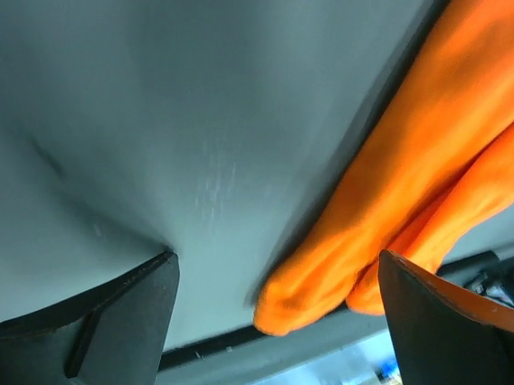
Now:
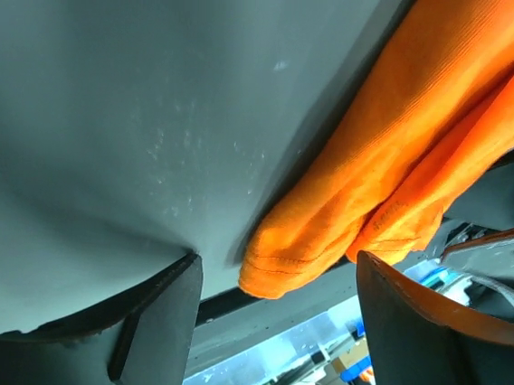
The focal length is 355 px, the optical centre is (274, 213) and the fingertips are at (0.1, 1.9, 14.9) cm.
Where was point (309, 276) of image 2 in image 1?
[308, 319]
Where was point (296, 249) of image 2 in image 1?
[297, 298]
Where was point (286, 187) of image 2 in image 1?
[294, 244]
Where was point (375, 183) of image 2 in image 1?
[364, 245]
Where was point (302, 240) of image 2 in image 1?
[302, 291]
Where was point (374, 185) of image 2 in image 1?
[363, 247]
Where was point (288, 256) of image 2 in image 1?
[290, 304]
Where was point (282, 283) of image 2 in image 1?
[286, 324]
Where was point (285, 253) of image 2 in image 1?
[288, 302]
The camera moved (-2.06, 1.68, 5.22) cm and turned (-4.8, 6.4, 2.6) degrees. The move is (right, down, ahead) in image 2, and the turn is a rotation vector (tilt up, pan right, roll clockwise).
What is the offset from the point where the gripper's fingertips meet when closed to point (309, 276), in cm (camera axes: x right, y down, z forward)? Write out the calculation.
Same point in image 1: (308, 319)
Lens distortion: small
With the camera's turn undone = (308, 319) rotated by (4.8, -6.4, -2.6) degrees = (272, 286)
Parallax in x = 272 - 309 = -37 px
Pixels from centre = 272 - 274 = -2 px
Depth = (focal length · move right - pixels from centre · move ahead) / parallax = (355 · (-2.06) - (-2) · 5.22) / (-37) = (-731.3 - (-10.44)) / (-37) = -720.86 / (-37) = 19.5 cm
Right of the camera = (x - centre x) · depth / focal length = (309 - 274) · 19.5 / 355 = 1.9 cm
Down from the camera = (y - centre y) · depth / focal length = (276 - 213) · 19.5 / 355 = 3.5 cm
Offset = (right, down, depth) - fingertips = (1.9, 3.5, 19.5) - (0.1, 1.9, 14.9) = (1.8, 1.6, 4.6) cm
Between the fingers? no
